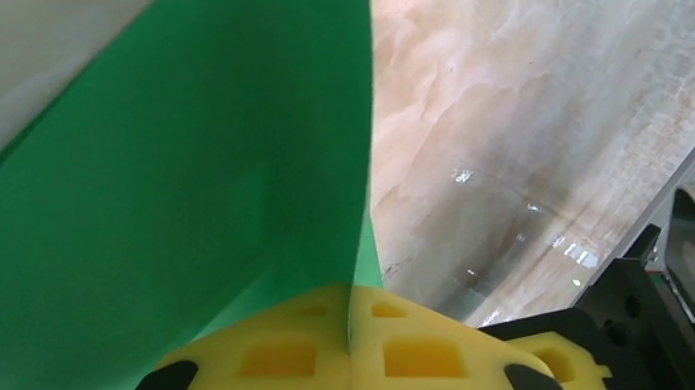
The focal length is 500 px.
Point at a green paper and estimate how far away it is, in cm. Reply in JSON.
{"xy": [185, 193], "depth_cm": 7.8}
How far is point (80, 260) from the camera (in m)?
0.071
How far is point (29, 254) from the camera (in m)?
0.065
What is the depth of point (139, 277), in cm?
7.9
